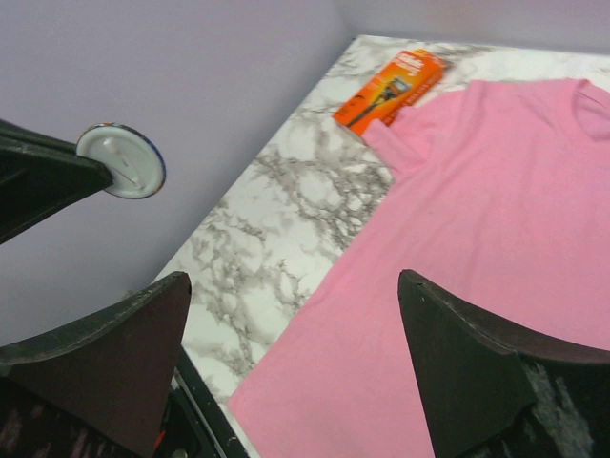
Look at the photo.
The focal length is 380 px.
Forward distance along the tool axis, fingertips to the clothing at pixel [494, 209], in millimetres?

241 millimetres.

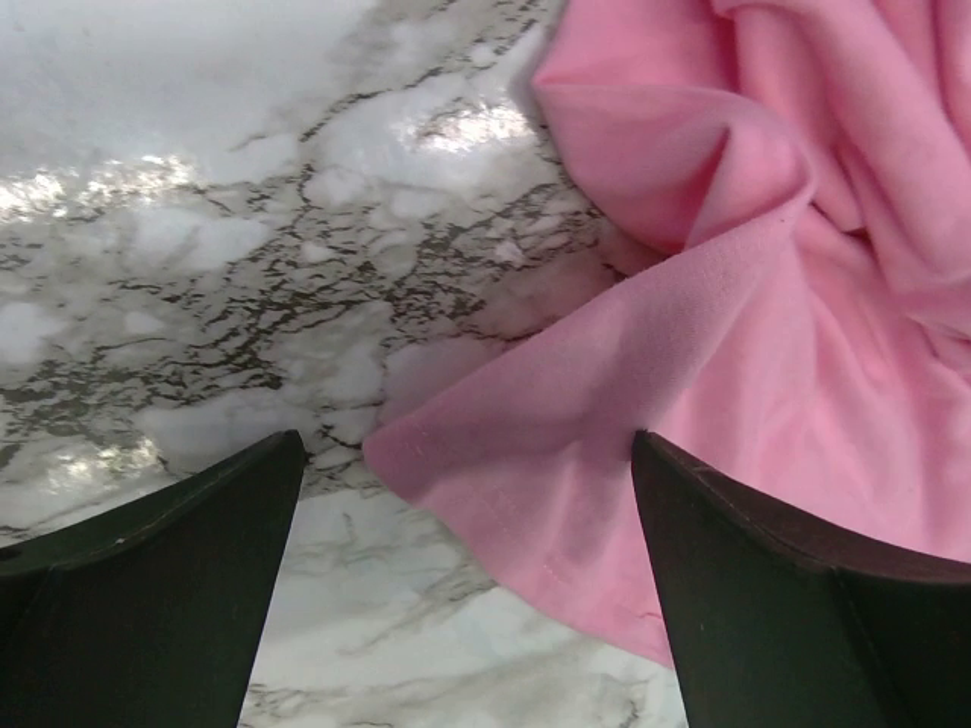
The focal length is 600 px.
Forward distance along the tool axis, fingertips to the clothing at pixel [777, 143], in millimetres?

34 millimetres.

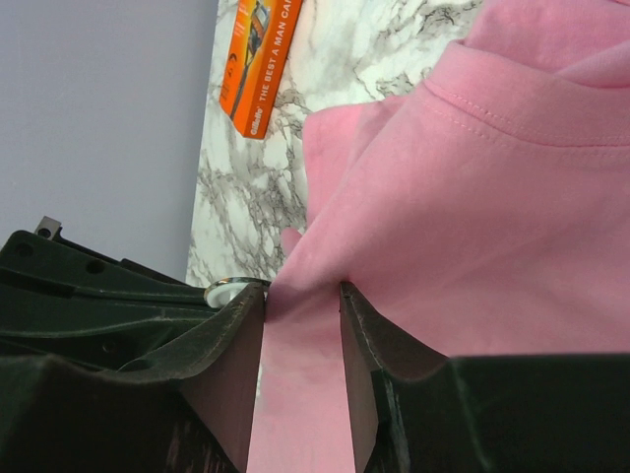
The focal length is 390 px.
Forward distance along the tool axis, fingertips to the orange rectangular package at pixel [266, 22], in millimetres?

312 millimetres.

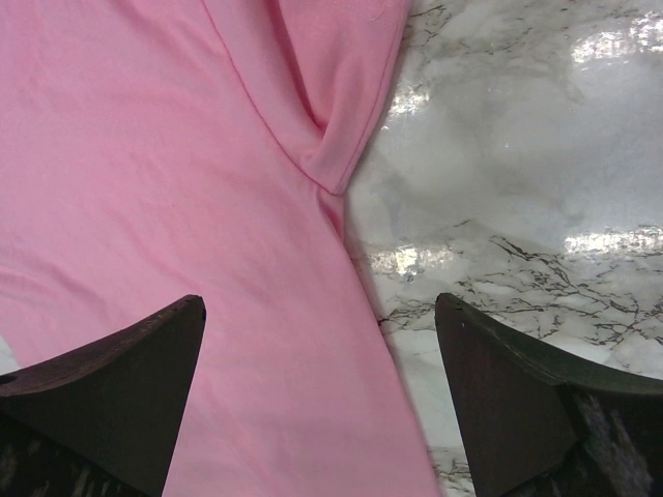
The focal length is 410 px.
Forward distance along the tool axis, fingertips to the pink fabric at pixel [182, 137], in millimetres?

131 millimetres.

